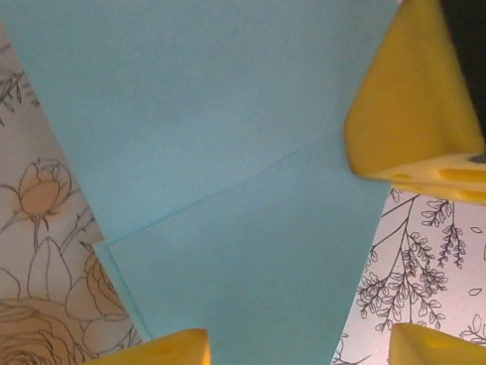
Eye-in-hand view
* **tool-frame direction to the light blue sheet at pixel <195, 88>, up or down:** Up.
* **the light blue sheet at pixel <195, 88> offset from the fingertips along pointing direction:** 7.8 cm.
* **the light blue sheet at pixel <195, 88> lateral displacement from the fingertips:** Left by 3.8 cm.
